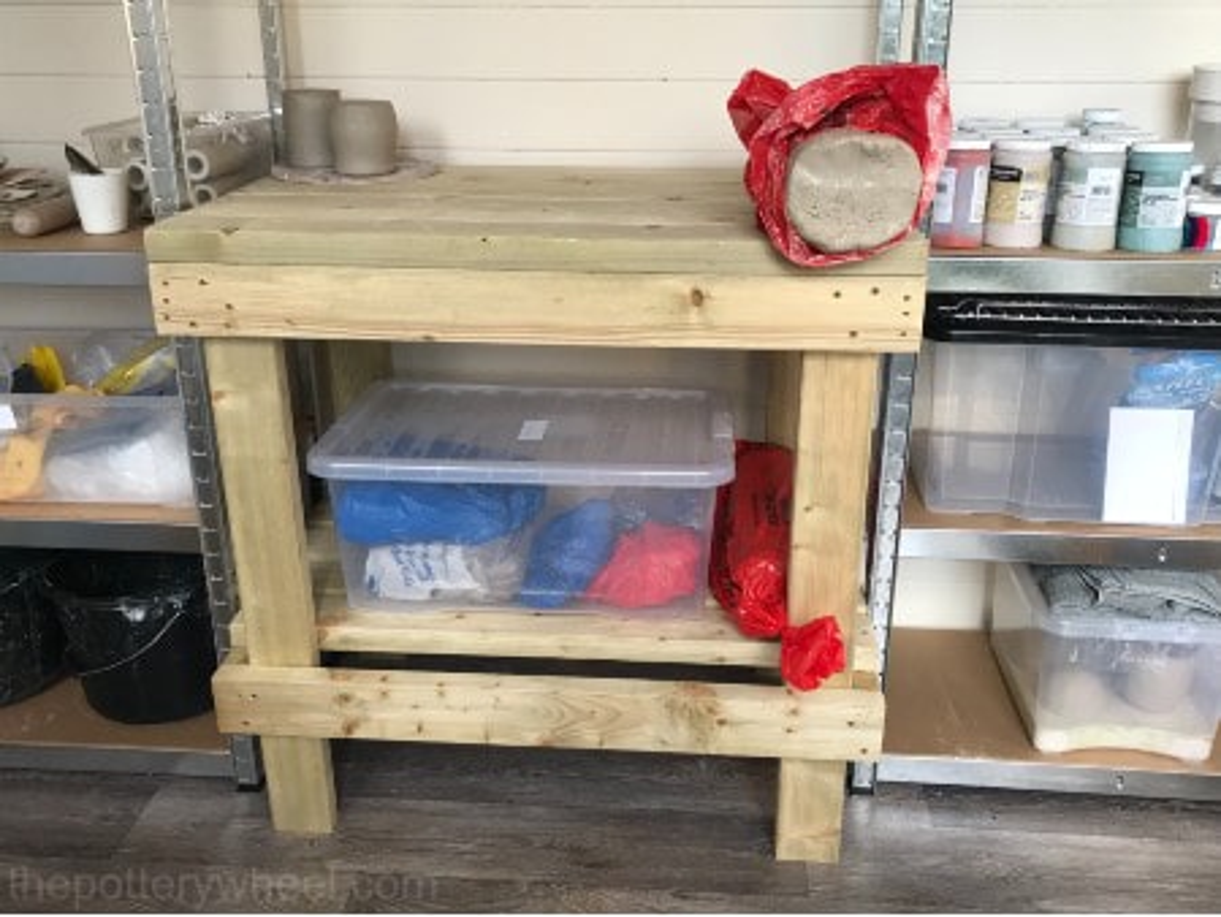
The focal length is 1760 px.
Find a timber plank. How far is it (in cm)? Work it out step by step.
Position in the image: (535, 307)
Opposite edges: (156, 297), (921, 313)
Apparent size = sqrt((921 - 156)**2 + (313 - 297)**2) = 765 px
Actual size ~ 94.1 cm
Distance = focal length * actual size / apparent size = 1760 * 94.1 / 765 = 216.5 cm
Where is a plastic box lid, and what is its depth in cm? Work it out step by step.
Position in the image: (530, 435)
Opposite edges: (318, 440), (731, 435)
Apparent size = sqrt((731 - 318)**2 + (440 - 435)**2) = 413 px
Actual size ~ 57.5 cm
Distance = focal length * actual size / apparent size = 1760 * 57.5 / 413 = 245.0 cm
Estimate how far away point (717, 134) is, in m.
2.643
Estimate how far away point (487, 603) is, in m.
2.443
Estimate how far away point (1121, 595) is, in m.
2.504
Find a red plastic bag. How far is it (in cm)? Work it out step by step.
Position in the image: (766, 565)
Opposite edges: (736, 446), (804, 690)
Apparent size = sqrt((804 - 736)**2 + (690 - 446)**2) = 253 px
Actual size ~ 35.0 cm
Distance = focal length * actual size / apparent size = 1760 * 35.0 / 253 = 243.5 cm
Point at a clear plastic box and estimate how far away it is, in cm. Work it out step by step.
Position in the image: (525, 495)
Opposite edges: (335, 500), (731, 478)
Apparent size = sqrt((731 - 335)**2 + (500 - 478)**2) = 397 px
Actual size ~ 54.3 cm
Distance = focal length * actual size / apparent size = 1760 * 54.3 / 397 = 240.7 cm
